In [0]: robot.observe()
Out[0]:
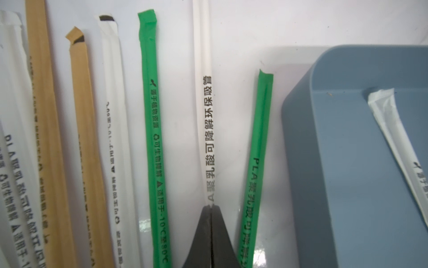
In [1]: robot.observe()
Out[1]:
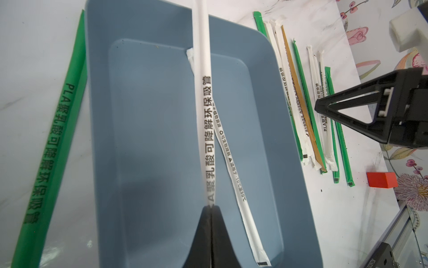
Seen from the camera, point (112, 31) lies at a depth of 130 millimetres.
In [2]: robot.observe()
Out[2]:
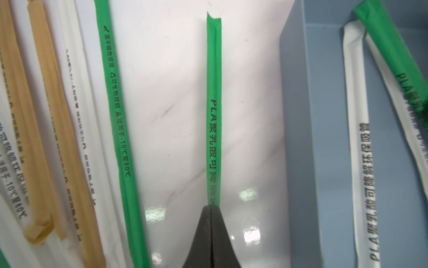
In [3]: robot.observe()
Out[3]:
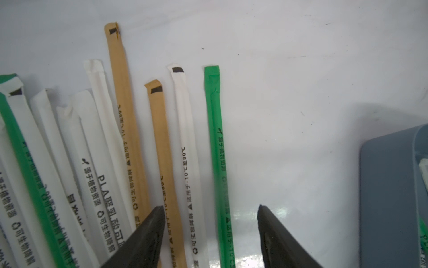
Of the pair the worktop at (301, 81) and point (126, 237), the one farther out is the worktop at (301, 81).
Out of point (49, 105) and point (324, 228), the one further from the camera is point (324, 228).
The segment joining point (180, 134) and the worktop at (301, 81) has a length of 133 millimetres.
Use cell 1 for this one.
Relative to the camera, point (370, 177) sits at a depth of 328 millimetres.
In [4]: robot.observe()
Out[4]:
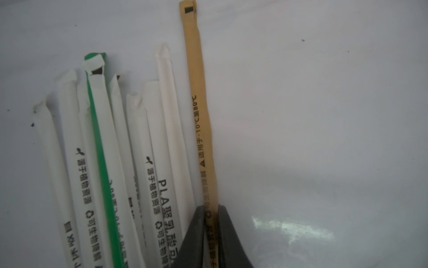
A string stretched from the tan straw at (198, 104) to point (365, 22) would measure 144 millimetres.
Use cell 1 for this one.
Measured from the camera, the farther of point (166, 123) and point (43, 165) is point (166, 123).
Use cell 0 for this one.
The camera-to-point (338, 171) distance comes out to 112 millimetres.
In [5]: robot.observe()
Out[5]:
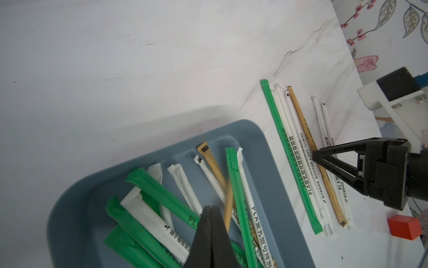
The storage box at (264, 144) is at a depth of 171 millimetres.
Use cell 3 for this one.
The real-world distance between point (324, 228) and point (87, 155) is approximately 203 millimetres.
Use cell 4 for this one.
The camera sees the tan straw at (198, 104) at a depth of 102 millimetres.
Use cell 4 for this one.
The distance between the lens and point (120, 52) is 109 millimetres.
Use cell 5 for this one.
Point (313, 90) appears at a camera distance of 317 millimetres.
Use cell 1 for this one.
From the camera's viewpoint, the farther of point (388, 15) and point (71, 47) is point (388, 15).
